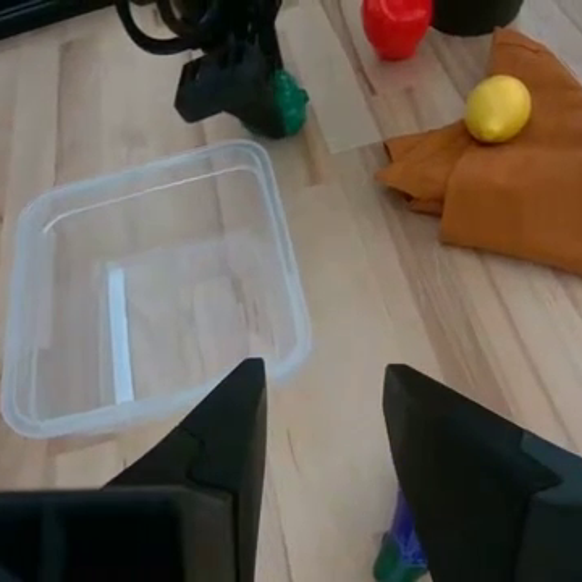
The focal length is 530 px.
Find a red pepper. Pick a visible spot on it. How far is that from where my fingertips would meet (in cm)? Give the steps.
Where the fingertips would meet: pixel (322, 386), depth ≈ 10.9 cm
Red pepper: pixel (393, 29), depth ≈ 42.0 cm
Ahead = object depth - fingertip depth = 42.0 - 10.9 = 31.1 cm
Right of the fingertips ≈ 8.8 cm
Down from the fingertips ≈ -23.3 cm
Total distance = √(ahead² + right² + down²) = √(31.1² + 8.8² + (-23.3)²) = 39.8 cm
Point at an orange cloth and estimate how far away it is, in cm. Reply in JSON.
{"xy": [573, 199], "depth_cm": 31.3}
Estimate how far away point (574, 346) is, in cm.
30.6
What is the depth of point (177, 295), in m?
0.373
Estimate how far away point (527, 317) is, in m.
0.320
